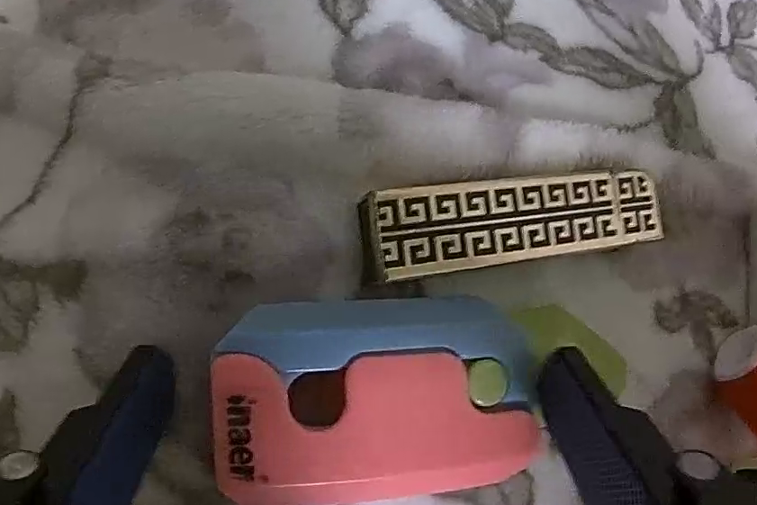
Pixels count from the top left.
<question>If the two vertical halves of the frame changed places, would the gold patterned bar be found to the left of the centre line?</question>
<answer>yes</answer>
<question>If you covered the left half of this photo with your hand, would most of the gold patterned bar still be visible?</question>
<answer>yes</answer>
